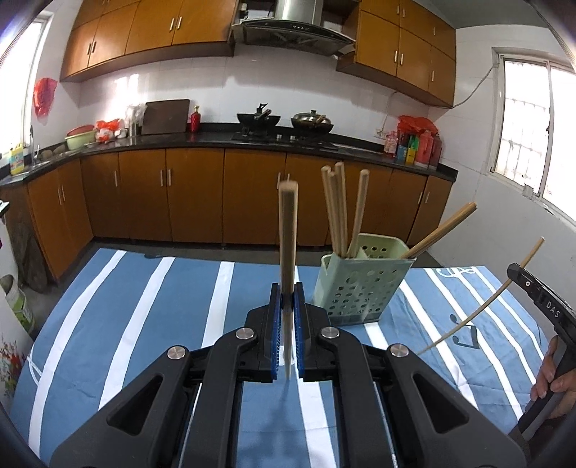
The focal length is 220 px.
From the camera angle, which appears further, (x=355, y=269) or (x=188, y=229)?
(x=188, y=229)

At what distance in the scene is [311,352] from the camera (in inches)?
2.82

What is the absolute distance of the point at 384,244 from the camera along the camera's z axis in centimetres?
33.2

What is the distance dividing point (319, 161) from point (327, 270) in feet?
3.858

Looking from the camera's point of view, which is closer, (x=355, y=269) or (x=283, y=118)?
(x=355, y=269)

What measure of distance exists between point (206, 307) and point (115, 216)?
4.843 feet

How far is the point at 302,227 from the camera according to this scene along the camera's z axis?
1.573 meters

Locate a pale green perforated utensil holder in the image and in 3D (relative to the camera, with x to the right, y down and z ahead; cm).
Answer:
(355,288), at (9.6, 7.8, 29.9)

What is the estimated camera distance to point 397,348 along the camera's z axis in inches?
2.58

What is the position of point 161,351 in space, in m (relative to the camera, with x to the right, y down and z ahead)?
(-0.175, 0.165, 0.242)

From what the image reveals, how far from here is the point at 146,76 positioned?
1.255 meters

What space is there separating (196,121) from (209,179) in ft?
2.111

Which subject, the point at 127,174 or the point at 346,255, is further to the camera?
the point at 127,174

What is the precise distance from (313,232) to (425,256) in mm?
1199

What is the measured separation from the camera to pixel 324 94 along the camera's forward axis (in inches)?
63.44

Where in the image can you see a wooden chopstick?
(288, 230)

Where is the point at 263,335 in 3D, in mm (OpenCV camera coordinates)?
(-9, 40, 81)

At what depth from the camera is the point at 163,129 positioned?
1.465 meters

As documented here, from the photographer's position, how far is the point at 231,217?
1441 mm
